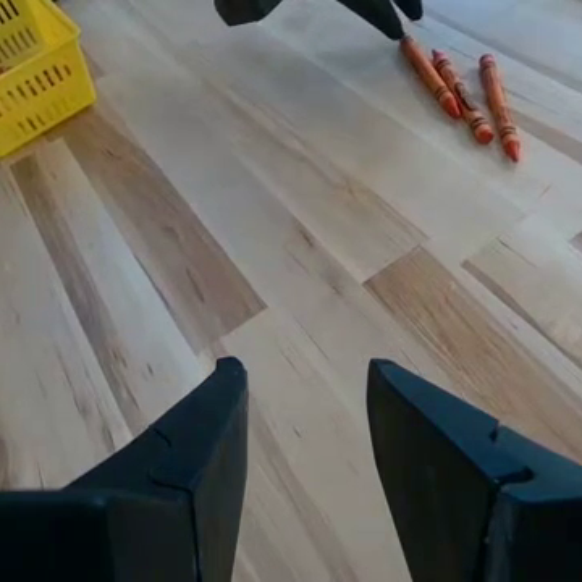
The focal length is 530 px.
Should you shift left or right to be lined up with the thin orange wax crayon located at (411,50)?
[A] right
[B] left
A
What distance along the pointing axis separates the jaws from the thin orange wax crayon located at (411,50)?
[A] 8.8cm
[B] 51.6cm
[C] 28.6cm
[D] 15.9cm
C
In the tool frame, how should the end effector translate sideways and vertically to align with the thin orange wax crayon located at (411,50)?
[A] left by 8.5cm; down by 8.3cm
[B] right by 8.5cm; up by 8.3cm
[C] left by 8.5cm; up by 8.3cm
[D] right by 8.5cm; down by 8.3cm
B
